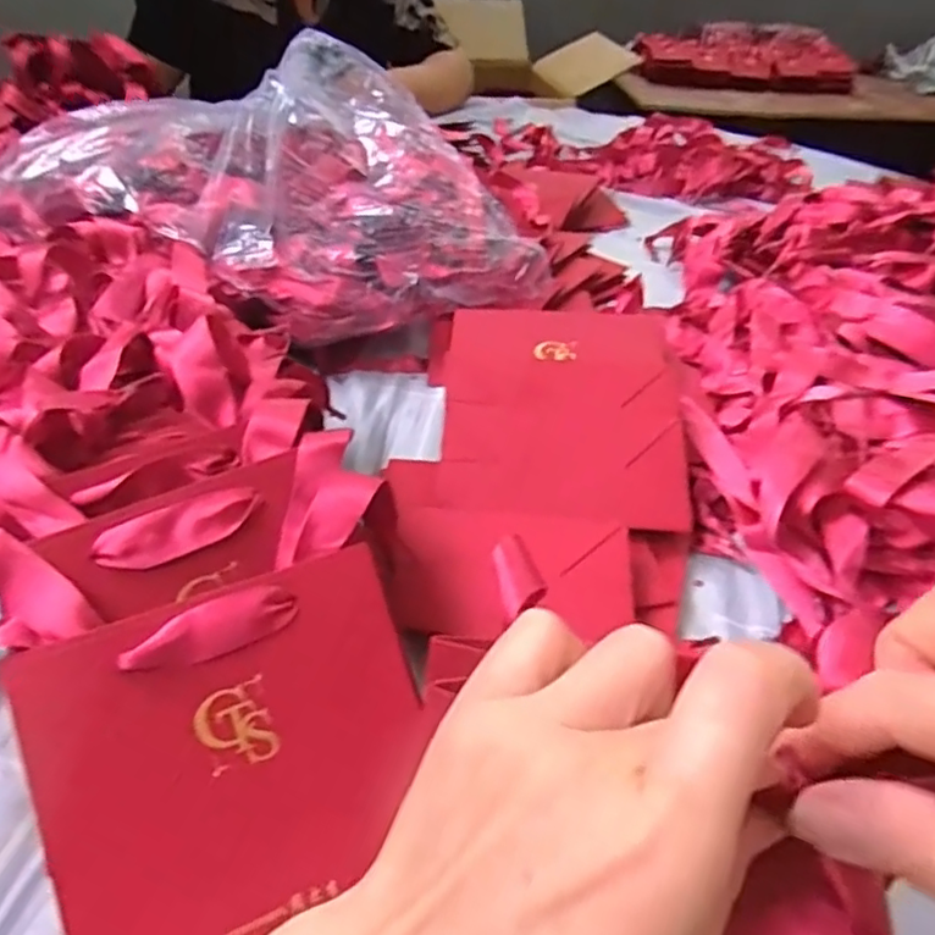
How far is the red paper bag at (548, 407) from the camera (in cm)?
45.4
